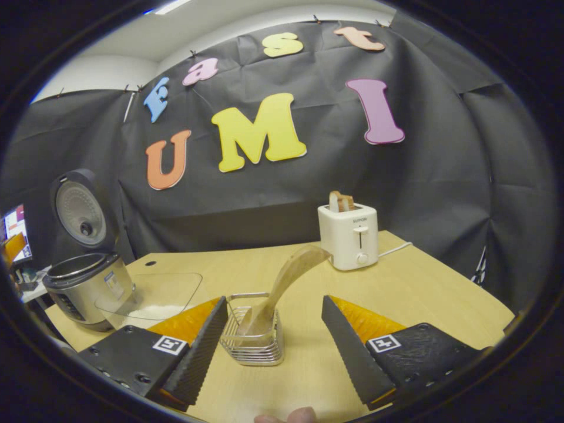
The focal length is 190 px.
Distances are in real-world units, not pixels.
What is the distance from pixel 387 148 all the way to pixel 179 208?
0.897 m

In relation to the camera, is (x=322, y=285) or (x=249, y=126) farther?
(x=249, y=126)

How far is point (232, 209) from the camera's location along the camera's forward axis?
2.418 ft

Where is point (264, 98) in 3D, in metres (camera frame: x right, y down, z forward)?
(-0.060, -0.515, 0.652)

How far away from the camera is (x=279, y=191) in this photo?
2.255 feet

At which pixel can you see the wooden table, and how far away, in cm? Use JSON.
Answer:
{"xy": [426, 294], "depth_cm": 27.6}

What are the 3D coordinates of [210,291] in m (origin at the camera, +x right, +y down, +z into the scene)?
(-0.182, 0.230, 0.431)

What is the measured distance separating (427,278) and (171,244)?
3.423ft

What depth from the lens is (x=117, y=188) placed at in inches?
34.92

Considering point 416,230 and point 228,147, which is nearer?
point 416,230

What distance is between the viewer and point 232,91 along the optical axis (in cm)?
69.2

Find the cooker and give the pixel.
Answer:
(86, 288)

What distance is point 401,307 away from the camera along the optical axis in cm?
26.4

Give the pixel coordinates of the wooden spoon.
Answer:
[288,276]

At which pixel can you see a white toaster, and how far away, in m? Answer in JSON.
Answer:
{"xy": [348, 235], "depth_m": 0.451}

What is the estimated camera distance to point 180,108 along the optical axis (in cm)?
78.8

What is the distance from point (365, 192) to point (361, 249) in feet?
0.902

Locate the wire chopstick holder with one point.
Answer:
[255,341]

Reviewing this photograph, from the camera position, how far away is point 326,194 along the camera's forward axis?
655 mm

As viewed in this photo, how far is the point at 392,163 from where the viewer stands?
1.925 feet

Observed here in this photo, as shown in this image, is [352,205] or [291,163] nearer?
[352,205]

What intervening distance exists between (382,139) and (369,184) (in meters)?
0.190
